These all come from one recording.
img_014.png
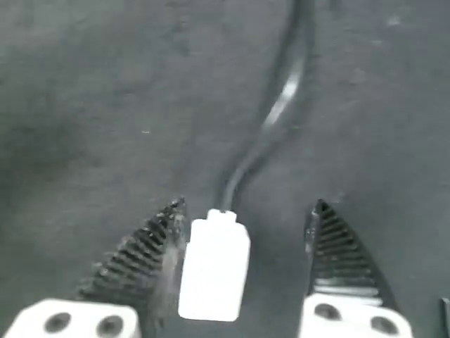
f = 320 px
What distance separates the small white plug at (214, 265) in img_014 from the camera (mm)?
155 millimetres.

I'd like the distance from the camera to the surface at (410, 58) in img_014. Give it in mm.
168 millimetres.

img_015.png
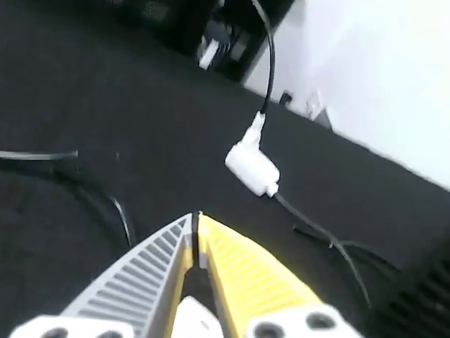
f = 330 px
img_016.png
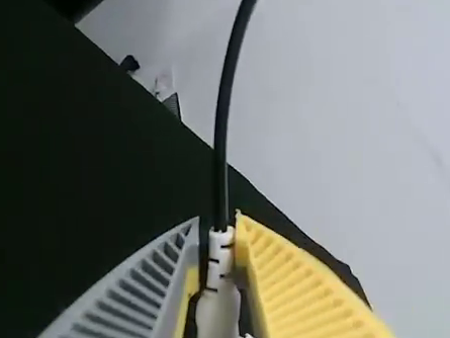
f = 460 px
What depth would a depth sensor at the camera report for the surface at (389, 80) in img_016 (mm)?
875 millimetres.

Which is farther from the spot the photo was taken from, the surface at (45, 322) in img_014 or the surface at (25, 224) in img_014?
The surface at (25, 224) in img_014.

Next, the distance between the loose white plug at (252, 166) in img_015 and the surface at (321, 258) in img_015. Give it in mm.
103 millimetres.

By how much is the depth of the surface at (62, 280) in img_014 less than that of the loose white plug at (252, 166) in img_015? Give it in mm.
142 millimetres.

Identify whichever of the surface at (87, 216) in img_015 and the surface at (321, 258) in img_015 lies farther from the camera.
The surface at (321, 258) in img_015.

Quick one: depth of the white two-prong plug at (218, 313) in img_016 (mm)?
122 millimetres.

